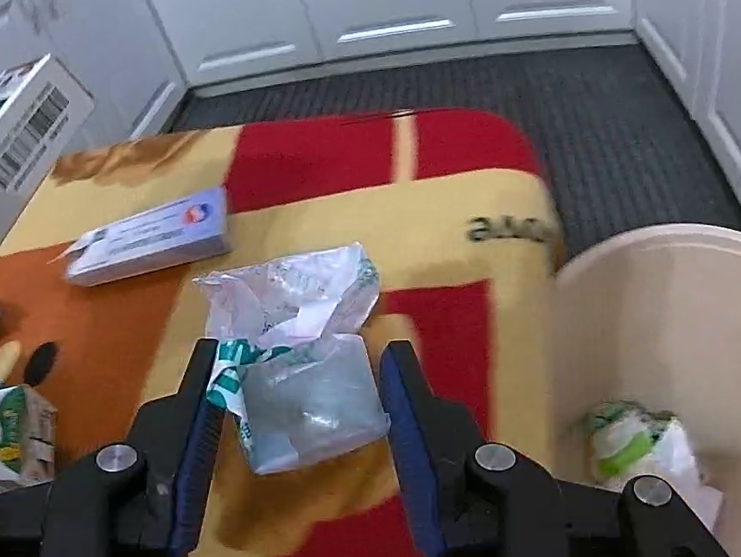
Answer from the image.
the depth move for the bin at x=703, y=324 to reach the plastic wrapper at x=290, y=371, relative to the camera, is closer
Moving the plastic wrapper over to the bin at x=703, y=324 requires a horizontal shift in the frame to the right.
